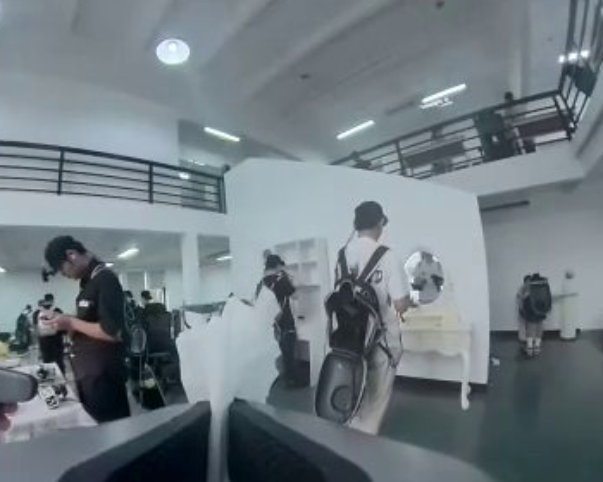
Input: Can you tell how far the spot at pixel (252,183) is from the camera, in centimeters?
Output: The spot at pixel (252,183) lies at roughly 457.0 centimeters from the camera.
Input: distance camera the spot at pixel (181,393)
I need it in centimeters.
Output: Measured from the camera, the spot at pixel (181,393) is 257.3 centimeters away.
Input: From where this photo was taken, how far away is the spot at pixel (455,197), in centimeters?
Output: From where the picture was taken, the spot at pixel (455,197) is about 293.3 centimeters away.
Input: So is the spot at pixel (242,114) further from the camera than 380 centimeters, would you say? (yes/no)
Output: yes
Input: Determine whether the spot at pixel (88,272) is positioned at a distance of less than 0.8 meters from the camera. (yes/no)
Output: no
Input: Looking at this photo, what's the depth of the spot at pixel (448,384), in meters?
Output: From the viewpoint of this photo, the spot at pixel (448,384) is 2.838 meters away.
